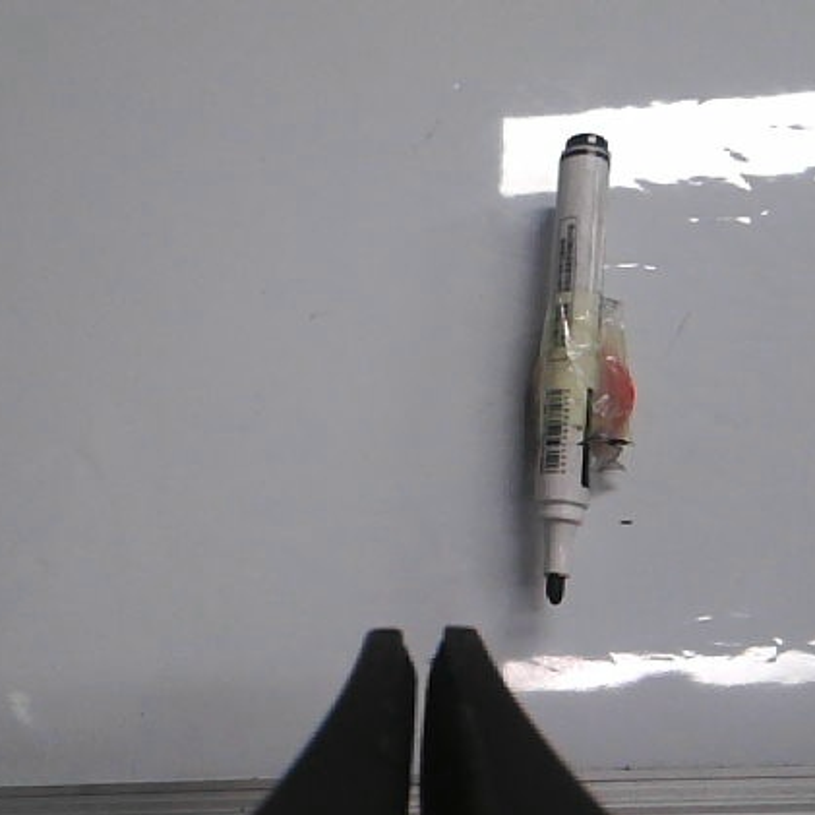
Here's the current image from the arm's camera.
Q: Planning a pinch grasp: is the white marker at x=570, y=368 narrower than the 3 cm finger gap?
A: Yep.
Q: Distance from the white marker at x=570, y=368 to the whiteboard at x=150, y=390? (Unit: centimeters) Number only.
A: 12.3
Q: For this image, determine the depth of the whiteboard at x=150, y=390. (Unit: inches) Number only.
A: 11.1
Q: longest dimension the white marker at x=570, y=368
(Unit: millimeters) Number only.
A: 135
